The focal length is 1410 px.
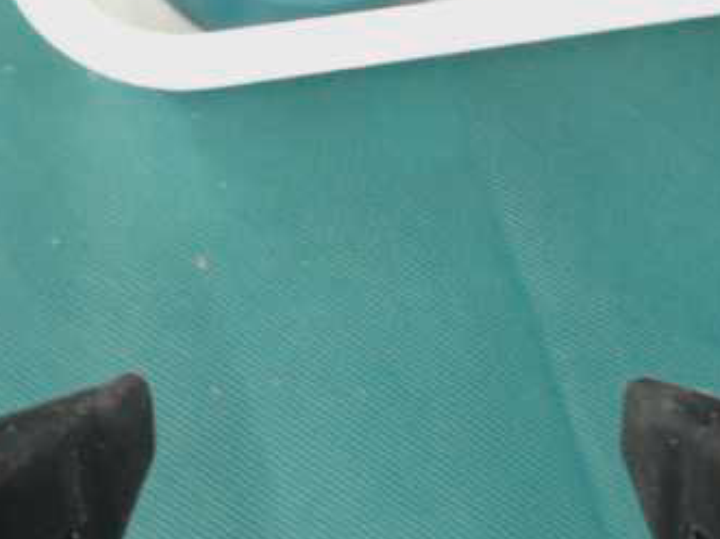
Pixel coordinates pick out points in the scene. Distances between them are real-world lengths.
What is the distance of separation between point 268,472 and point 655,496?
14.0 cm

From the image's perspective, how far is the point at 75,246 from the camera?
289 mm

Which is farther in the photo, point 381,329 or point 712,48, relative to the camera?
point 712,48

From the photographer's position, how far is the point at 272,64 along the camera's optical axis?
0.879 ft

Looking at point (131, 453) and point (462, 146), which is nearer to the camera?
point (131, 453)

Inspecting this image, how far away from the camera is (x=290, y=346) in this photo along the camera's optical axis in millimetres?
285

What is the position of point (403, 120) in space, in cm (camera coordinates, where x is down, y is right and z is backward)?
(-3.3, 1.0, -31.5)

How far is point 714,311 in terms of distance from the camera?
0.303m

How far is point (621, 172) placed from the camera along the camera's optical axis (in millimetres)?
317

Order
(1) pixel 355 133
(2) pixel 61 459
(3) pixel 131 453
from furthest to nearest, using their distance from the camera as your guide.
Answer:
(1) pixel 355 133 > (3) pixel 131 453 > (2) pixel 61 459

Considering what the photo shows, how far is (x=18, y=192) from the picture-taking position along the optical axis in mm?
293

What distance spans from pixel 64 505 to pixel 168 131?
18.4cm

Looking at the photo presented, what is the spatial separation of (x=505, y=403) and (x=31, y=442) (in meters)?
0.172

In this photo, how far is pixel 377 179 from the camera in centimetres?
30.7

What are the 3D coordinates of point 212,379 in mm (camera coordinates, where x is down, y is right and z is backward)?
(22, -29, -280)

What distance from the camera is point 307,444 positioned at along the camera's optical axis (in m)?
0.276

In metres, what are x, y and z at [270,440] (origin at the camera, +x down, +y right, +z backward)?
(0.033, -0.017, -0.276)

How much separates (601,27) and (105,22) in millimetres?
98

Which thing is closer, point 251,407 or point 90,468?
point 90,468

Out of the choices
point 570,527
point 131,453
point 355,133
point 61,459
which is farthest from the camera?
point 355,133

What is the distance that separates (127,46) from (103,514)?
0.141 metres

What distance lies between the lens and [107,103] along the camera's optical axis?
30.6 centimetres

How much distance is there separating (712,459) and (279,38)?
165mm
